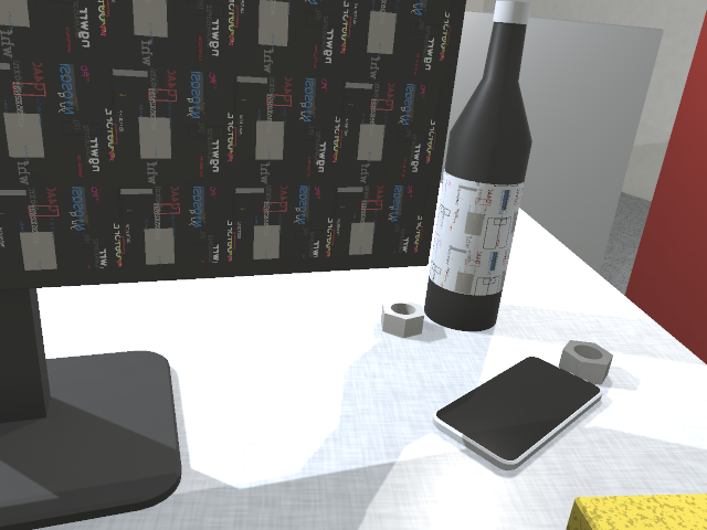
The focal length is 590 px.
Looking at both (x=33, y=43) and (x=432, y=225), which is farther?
(x=432, y=225)

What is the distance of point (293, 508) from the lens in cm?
35.6

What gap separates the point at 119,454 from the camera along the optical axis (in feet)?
1.220

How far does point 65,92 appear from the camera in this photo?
1.046 ft

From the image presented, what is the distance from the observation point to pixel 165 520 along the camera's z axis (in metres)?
0.339

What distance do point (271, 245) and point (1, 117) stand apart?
16.7 centimetres

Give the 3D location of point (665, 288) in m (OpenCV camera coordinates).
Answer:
(0.615, 0.047, 1.164)

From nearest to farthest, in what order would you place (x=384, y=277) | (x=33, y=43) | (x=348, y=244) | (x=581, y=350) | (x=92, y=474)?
(x=33, y=43), (x=92, y=474), (x=348, y=244), (x=581, y=350), (x=384, y=277)

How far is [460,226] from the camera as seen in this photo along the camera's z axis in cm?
55.2

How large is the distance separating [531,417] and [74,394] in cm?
33.7

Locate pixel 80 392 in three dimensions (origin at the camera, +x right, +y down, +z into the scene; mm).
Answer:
(-197, 92, 426)

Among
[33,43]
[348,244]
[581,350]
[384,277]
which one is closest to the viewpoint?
[33,43]

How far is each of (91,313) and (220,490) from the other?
0.270 metres

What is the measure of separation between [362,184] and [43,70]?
0.197 m

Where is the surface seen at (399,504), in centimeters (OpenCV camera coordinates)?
(2.8, 14.8, 36.7)

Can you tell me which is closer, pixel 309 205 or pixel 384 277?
pixel 309 205

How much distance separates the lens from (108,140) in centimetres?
33.5

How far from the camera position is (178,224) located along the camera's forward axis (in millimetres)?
367

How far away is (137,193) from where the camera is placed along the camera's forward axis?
0.352 m

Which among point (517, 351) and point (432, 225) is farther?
point (517, 351)

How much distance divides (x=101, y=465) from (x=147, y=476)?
3.1cm

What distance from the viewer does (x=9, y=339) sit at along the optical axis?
0.370 metres

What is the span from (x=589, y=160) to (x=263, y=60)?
1.781 meters
